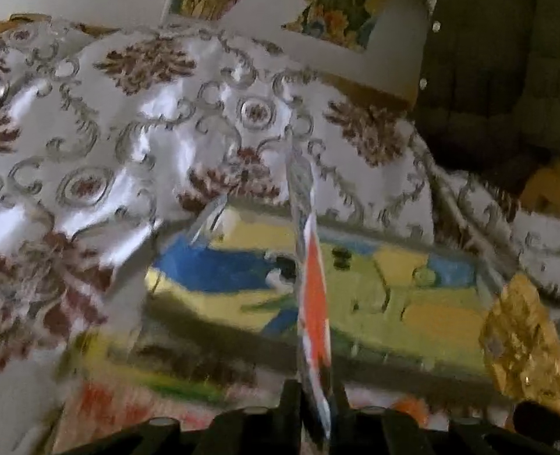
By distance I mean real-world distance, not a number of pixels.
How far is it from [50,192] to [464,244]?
0.583 m

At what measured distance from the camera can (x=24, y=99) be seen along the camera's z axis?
1.688 ft

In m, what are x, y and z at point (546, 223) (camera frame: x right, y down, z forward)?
(0.417, -0.019, 0.590)

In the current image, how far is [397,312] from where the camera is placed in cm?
44.8

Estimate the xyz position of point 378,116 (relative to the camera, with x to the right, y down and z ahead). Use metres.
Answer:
(0.234, -0.276, 1.011)

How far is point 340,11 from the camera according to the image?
1.078 metres

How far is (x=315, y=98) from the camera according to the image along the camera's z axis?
754 millimetres

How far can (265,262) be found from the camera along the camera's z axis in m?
0.488

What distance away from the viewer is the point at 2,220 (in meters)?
0.355

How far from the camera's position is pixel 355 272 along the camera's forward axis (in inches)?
19.97

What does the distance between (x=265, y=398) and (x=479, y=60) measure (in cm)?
81.3

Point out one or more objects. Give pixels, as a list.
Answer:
- red-and-white pouch (315, 302)

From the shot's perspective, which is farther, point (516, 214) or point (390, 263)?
point (516, 214)

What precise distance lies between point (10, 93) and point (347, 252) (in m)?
0.534

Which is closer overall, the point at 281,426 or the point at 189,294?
the point at 281,426

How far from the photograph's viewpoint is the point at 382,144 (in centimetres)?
74.4

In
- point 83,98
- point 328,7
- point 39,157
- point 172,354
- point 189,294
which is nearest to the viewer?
point 172,354

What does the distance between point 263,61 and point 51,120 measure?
0.395 meters
